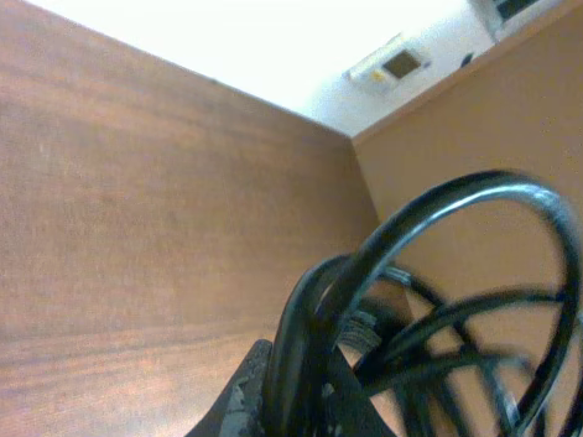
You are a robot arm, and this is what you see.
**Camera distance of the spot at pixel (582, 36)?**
0.732 m.

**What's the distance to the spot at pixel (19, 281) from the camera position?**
0.343 m.

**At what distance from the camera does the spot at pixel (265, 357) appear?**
0.082 m.

